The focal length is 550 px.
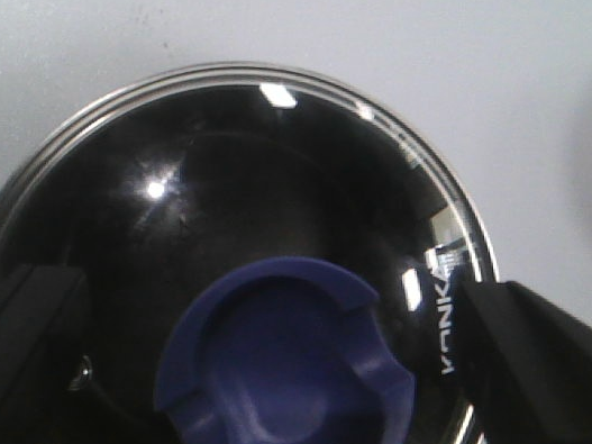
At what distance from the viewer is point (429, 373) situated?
230 millimetres

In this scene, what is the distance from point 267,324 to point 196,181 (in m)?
0.131

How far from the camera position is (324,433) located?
0.134m

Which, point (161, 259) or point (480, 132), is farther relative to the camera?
point (480, 132)

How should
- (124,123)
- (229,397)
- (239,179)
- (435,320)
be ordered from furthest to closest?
1. (239,179)
2. (435,320)
3. (124,123)
4. (229,397)

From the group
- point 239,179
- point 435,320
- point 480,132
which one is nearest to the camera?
point 435,320

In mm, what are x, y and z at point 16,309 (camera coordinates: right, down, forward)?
(-47, 15, 92)

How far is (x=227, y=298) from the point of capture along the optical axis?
0.127 metres

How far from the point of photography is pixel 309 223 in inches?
10.44

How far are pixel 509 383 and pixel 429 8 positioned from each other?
0.248 metres

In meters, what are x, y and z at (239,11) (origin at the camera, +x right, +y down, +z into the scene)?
(-0.027, -0.102, 0.262)

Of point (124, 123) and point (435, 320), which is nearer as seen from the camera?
point (124, 123)

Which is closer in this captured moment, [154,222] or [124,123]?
[124,123]

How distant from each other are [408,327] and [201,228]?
10.2 cm

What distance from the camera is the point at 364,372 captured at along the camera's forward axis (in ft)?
0.444

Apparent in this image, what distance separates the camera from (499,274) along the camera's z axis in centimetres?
30.2

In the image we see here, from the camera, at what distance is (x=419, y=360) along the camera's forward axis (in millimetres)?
237

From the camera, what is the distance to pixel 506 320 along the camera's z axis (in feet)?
0.309

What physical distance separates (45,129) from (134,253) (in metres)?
0.066

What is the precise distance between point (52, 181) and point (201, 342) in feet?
0.278

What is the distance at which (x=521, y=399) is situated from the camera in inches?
3.16

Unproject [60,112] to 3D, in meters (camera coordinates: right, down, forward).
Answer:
(-0.104, -0.048, 0.238)

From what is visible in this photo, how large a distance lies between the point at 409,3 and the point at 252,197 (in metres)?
0.133
